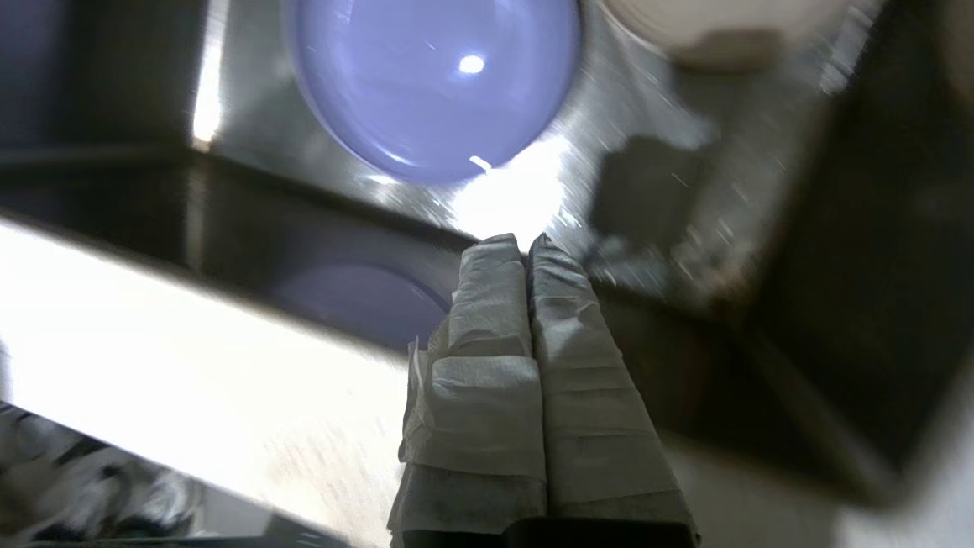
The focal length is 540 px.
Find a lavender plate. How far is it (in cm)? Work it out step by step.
Location: (437, 74)
Edges: (301, 85), (570, 85)
Apparent size = 570 - 301 = 269 px
Physical size ≈ 18.8 cm
Depth = focal length · physical size / apparent size = 540 · 18.8 / 269 = 37.7 cm
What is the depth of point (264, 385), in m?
0.248
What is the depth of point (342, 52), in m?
0.377
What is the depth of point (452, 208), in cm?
42.8
